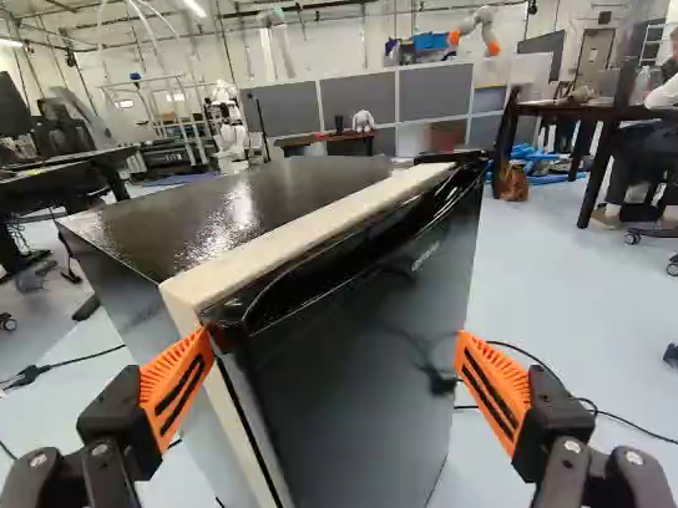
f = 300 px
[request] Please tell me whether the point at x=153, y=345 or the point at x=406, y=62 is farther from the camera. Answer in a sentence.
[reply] Comparing how far the point at x=153, y=345 and the point at x=406, y=62 are from the camera, the farther is the point at x=406, y=62.
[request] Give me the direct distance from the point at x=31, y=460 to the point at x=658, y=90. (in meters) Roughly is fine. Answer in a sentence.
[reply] The distance separating the point at x=31, y=460 and the point at x=658, y=90 is roughly 2.4 meters.
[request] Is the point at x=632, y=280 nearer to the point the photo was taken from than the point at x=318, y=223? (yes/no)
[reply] No.
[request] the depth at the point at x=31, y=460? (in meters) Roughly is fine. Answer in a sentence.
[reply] The point at x=31, y=460 sits 0.1 meters from the camera.
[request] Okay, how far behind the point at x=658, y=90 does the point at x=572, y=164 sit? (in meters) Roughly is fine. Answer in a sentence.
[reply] The difference in camera distance, the point at x=572, y=164 minus the point at x=658, y=90, is 1.6 meters.
